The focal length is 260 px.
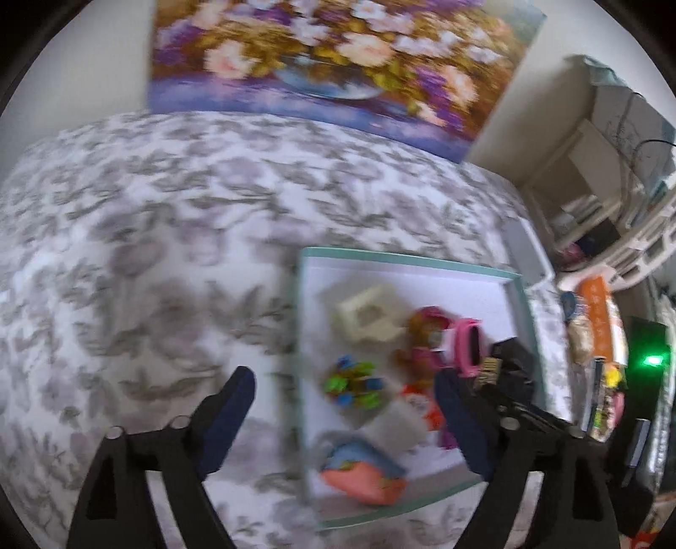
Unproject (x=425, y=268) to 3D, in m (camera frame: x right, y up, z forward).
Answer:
(0.089, 0.030, 0.266)

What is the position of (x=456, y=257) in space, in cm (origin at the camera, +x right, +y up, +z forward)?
(14.7, 5.0, 30.9)

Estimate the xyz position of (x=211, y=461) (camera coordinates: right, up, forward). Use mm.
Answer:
(-40, -50, 60)

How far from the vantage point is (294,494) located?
0.164 m

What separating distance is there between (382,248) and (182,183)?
9.55 inches

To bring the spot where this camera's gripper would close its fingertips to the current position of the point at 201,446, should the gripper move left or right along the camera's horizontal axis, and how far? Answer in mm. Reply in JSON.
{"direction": "left", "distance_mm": 41}

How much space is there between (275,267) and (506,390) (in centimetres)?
26.6

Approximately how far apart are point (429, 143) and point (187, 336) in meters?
0.459

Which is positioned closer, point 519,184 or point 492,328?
point 492,328

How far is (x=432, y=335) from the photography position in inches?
8.28

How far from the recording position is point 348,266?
250 millimetres

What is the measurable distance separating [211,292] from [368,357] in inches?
5.97

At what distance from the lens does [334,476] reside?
0.522 feet

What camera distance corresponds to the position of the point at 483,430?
2.75 inches

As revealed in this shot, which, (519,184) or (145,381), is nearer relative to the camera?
(145,381)

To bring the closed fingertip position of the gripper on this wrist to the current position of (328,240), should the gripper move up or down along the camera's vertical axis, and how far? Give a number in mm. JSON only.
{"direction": "up", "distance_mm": 91}

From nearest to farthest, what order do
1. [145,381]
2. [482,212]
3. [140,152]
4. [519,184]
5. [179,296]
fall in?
[145,381], [179,296], [140,152], [482,212], [519,184]

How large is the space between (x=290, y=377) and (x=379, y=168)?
294 mm

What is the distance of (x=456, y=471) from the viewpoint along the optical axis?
201 millimetres

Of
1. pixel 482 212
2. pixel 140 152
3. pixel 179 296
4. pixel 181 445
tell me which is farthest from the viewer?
pixel 482 212

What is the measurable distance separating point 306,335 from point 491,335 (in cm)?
21.9

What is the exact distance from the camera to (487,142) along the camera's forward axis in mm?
420

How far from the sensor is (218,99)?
292 mm

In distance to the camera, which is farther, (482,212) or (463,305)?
(482,212)

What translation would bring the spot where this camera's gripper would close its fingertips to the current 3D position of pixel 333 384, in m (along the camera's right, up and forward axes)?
(-0.006, -0.031, 0.058)

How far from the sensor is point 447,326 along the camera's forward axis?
22.3cm

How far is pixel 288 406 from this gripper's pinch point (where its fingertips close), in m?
0.093
